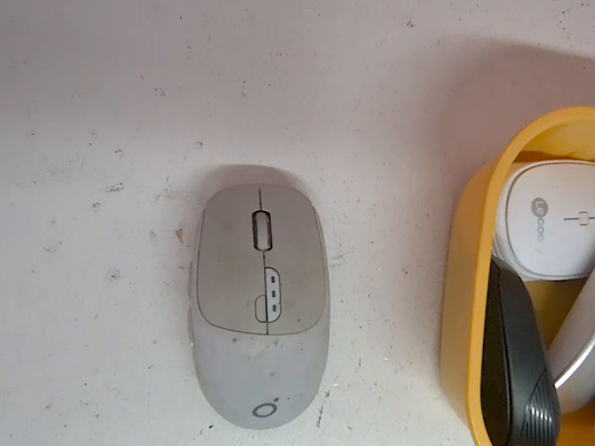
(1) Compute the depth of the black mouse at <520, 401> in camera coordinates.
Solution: Around 232 mm
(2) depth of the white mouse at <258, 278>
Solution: Around 230 mm
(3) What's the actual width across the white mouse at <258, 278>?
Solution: Around 60 mm
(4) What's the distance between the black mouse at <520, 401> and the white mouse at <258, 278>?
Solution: Around 126 mm
